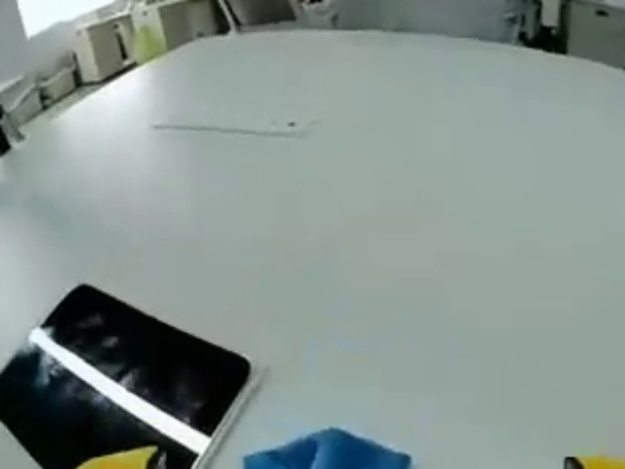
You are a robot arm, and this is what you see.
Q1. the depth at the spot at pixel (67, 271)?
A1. 398 mm

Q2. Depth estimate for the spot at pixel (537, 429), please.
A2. 217 mm

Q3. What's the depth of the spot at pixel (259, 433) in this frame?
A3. 245 mm

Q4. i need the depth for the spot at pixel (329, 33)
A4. 1039 mm

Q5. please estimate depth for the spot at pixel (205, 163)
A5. 532 mm

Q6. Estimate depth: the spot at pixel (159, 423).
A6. 249 mm

